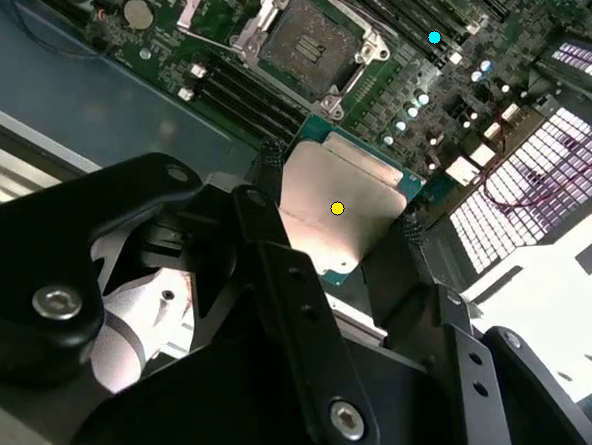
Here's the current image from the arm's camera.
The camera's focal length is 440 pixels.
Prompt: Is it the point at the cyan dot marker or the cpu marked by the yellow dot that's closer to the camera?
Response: cpu marked by the yellow dot

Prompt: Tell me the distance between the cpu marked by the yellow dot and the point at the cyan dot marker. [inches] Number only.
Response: 9.1

